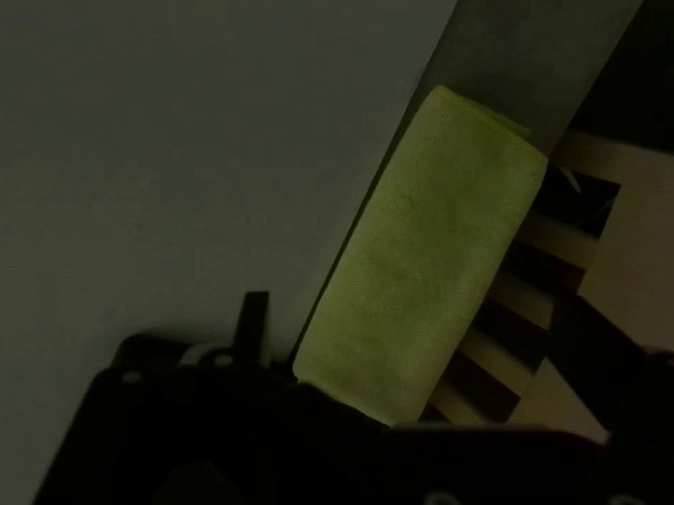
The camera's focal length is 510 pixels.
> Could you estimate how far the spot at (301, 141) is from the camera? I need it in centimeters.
29.1 cm
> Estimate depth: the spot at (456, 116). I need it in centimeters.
29.8 cm
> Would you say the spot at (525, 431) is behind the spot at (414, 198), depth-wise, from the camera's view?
nope
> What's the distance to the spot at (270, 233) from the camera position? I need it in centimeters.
30.9 cm
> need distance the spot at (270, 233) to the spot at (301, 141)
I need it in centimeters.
5.8 cm
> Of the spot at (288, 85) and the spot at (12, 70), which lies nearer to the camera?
the spot at (12, 70)
